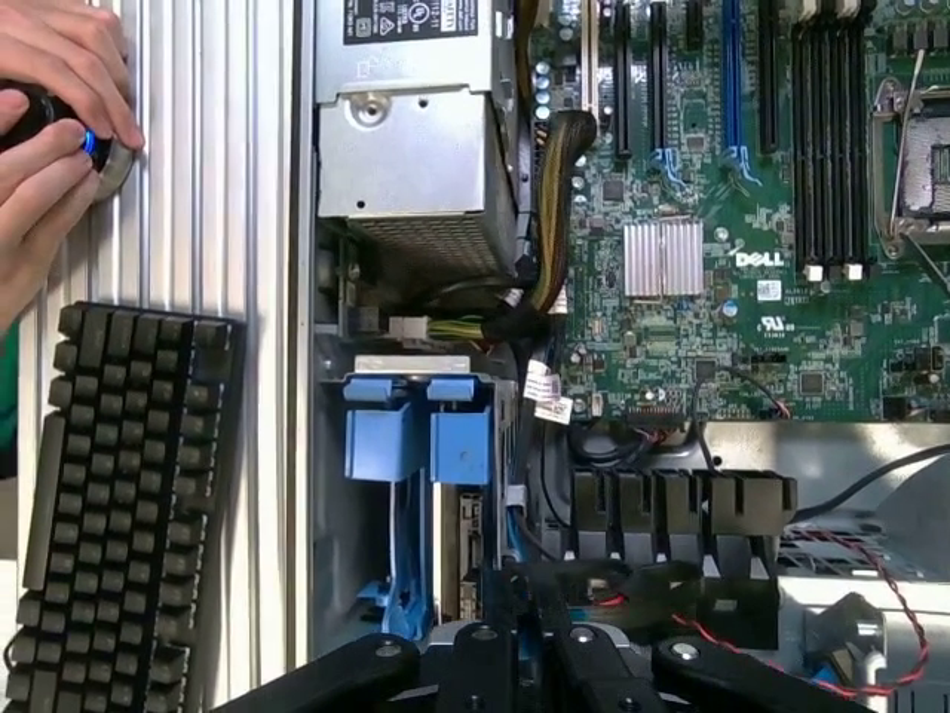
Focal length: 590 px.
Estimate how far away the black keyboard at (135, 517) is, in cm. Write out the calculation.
Physical size ≈ 11.9 cm
Edge pixels: (35, 502), (217, 530)
Size in the image = √((217 - 35)² + (530 - 502)²) = 184 px
Depth = focal length × physical size / size in the image = 590 × 11.9 / 184 = 38.2 cm
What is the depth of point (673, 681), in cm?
9.5
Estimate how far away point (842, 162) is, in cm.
32.0
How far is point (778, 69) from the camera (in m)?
0.329
